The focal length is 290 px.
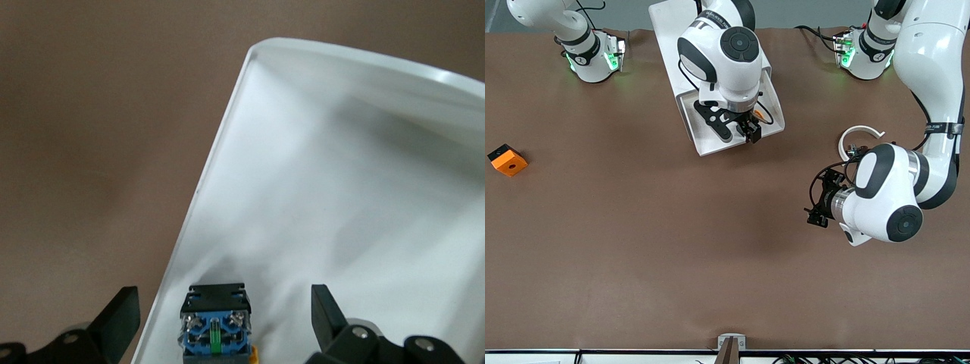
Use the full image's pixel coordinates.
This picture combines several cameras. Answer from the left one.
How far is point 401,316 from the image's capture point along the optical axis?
0.606 feet

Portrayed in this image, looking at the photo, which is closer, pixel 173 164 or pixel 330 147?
pixel 330 147

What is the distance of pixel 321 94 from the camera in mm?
158

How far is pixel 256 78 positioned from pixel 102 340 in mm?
140

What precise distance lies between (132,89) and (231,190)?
0.819 ft

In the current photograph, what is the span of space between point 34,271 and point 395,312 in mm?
419

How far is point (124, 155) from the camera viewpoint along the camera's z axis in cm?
36.1

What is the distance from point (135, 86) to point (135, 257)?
21.5 cm

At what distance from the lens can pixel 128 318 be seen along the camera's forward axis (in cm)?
13.6

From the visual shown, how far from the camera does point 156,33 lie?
34.2 cm

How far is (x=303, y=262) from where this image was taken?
17.8 centimetres

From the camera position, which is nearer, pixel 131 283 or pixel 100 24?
pixel 100 24

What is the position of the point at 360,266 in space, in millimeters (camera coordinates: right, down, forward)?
(71, 51, 179)

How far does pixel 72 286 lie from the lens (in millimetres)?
384

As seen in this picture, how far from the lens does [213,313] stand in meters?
0.153

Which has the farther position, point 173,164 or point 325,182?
point 173,164

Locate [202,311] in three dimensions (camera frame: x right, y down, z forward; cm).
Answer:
(-2.2, 6.7, 15.3)

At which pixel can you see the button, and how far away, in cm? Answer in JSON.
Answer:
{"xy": [216, 319], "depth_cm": 15.3}
